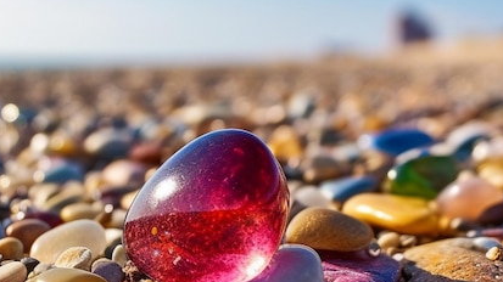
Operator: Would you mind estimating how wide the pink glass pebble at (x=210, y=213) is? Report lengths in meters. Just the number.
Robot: 0.021
